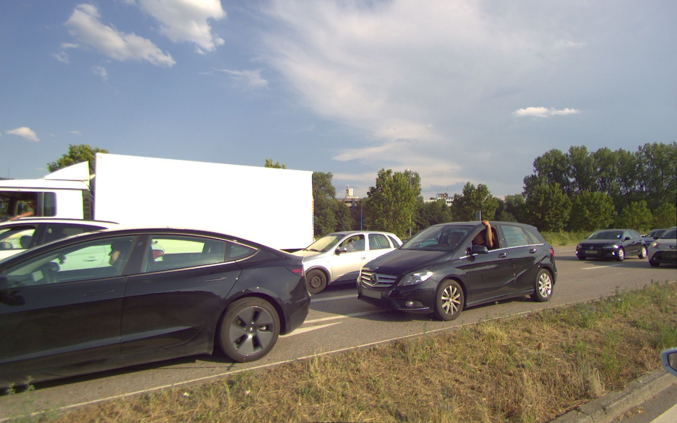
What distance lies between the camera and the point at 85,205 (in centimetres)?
886

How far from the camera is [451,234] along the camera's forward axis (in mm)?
7129

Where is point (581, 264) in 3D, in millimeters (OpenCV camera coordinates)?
(9150, 1830, 13190)

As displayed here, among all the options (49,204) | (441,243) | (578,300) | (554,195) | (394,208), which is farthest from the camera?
(554,195)

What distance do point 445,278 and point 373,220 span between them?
120ft

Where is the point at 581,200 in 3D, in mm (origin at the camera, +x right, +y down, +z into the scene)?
(44482, -2433, 64100)

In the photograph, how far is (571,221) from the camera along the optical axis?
66386 millimetres

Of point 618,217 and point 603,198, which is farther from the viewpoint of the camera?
point 618,217

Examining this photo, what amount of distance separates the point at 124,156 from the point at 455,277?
864cm

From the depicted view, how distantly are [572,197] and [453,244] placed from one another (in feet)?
234

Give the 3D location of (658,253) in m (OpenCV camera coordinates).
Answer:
(11.86, 1.43, 12.99)

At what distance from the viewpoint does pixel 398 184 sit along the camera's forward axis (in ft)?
133

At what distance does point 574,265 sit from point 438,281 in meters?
10.00

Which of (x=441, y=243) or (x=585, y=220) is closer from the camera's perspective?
(x=441, y=243)

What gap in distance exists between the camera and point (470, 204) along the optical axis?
166ft

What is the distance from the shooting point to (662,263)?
13.2 meters

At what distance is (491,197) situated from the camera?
155 feet

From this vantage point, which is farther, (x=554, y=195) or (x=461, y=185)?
(x=554, y=195)

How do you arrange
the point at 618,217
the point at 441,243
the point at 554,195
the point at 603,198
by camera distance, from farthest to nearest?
the point at 618,217
the point at 603,198
the point at 554,195
the point at 441,243

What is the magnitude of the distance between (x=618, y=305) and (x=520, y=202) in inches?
2323

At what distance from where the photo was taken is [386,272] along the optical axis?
17.8 feet

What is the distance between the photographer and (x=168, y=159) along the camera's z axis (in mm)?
9647

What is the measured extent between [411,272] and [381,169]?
38.0 meters
